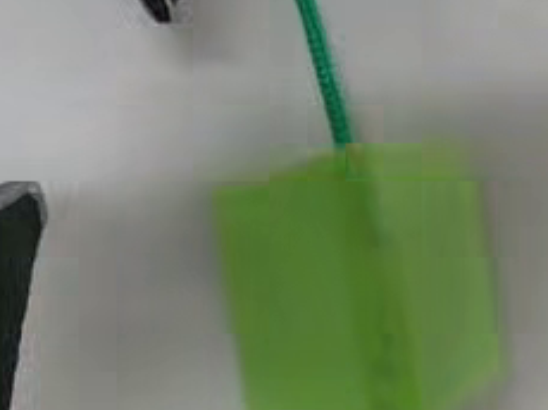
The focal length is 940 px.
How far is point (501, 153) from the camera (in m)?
0.115
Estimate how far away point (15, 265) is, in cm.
9.2
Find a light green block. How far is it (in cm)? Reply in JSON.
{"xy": [356, 263], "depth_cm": 9.4}
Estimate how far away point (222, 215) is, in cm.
11.2
